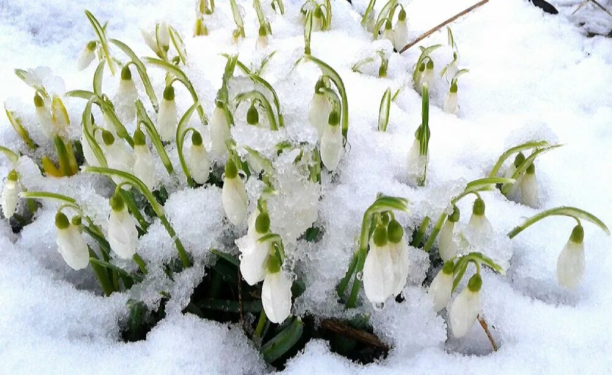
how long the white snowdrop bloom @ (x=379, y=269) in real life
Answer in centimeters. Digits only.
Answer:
2.7
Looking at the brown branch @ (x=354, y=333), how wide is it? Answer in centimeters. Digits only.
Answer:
0.4
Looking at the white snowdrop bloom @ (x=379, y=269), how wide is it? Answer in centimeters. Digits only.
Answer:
1.1
